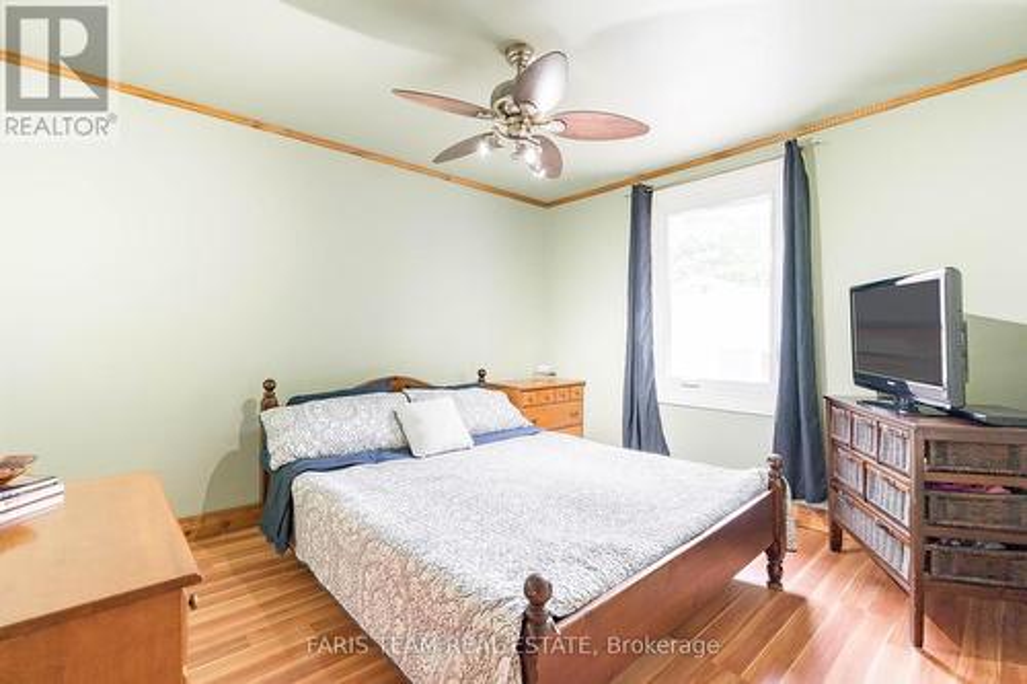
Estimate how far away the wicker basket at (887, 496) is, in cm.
217.0
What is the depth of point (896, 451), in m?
2.12
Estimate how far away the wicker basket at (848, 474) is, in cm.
255.6
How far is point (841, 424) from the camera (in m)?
2.63
